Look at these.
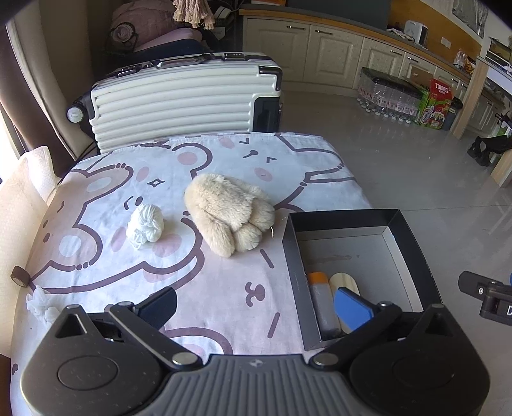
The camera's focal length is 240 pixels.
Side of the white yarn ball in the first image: left.
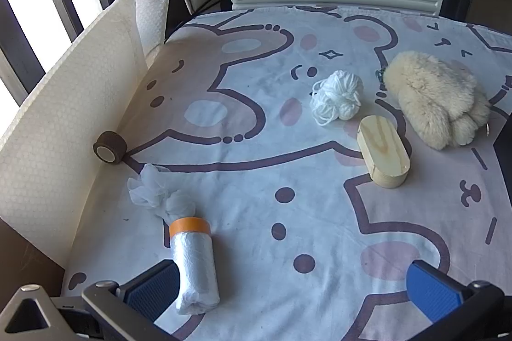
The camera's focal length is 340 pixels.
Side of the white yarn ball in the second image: right.
